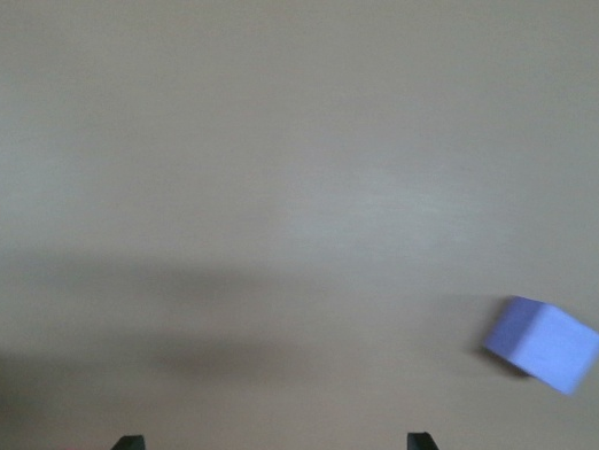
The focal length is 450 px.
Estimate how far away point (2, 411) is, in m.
0.42
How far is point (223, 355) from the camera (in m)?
0.42
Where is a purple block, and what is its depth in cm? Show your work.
Position in the image: (535, 335)
Opposite edges: (527, 371), (564, 312)
Span in the image = sqrt((564 - 527)^2 + (371 - 312)^2) = 70 px
Physical span ≈ 5.8 cm
Distance from the camera = focal length * physical span / span in the image = 450 * 5.8 / 70 = 37.3 cm
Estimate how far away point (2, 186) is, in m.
0.41
